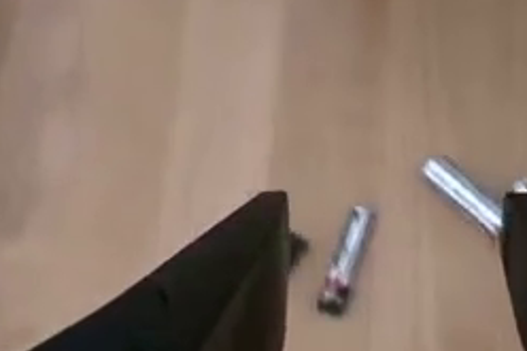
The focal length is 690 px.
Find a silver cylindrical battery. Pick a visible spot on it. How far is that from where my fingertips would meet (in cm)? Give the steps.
Where the fingertips would meet: at (412, 223), depth: about 11.0 cm
Silver cylindrical battery: at (338, 283), depth: about 25.9 cm
Forward = object depth - fingertip depth = 25.9 - 11.0 = 14.9 cm
Right of the fingertips: about -1.4 cm
Down from the fingertips: about 4.9 cm
Distance = sqrt(forward^2 + right^2 + down^2) = sqrt(14.9^2 + (-1.4)^2 + 4.9^2) = 15.7 cm
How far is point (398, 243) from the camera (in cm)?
26.8
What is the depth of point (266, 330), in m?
0.085
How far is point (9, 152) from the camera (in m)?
0.314
